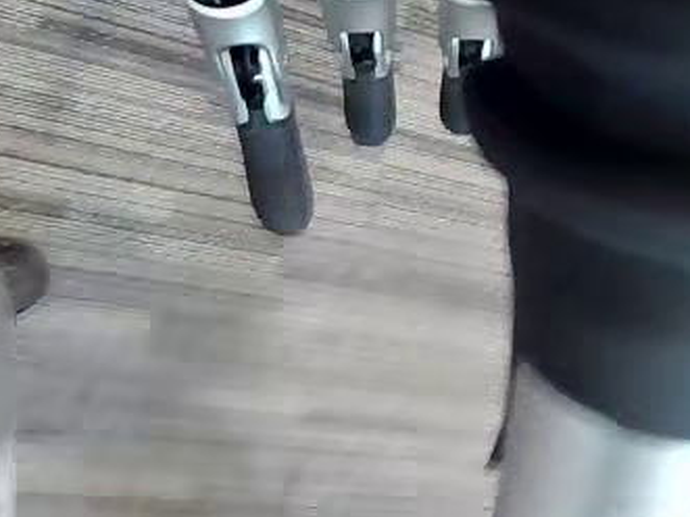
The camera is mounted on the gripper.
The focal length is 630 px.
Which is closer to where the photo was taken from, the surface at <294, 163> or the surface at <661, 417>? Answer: the surface at <661, 417>
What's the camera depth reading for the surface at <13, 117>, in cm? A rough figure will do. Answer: approximately 52 cm
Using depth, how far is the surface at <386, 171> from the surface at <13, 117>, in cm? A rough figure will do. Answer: approximately 30 cm
